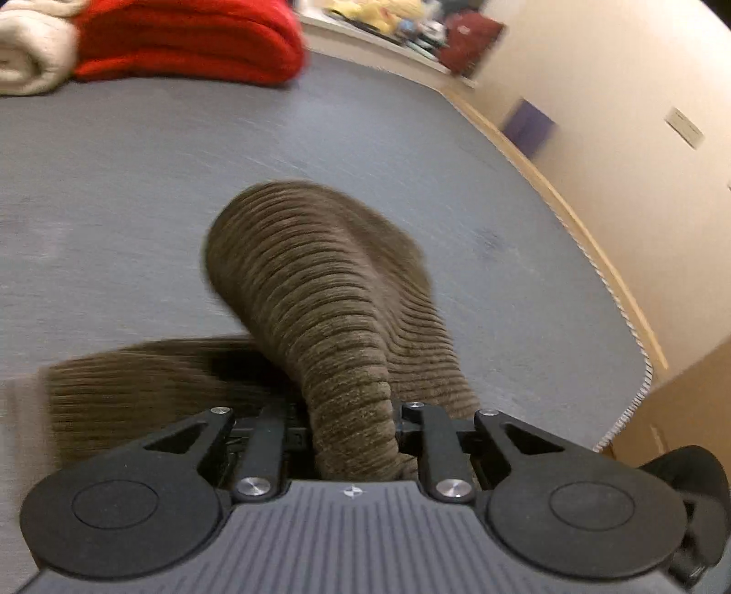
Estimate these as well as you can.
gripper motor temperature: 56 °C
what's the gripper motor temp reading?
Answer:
The gripper motor is reading 56 °C.
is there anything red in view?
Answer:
Yes, there's a red blanket at the back.
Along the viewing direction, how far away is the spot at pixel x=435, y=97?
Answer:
approx. 51.4 inches
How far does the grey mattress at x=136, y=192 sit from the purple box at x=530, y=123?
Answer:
approx. 62.0 inches
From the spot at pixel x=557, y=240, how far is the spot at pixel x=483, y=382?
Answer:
approx. 26.0 inches
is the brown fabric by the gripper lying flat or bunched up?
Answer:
It's bunched up.
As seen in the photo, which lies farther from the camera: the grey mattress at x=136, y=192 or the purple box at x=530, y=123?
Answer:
the purple box
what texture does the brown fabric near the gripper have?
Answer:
ribbed knit
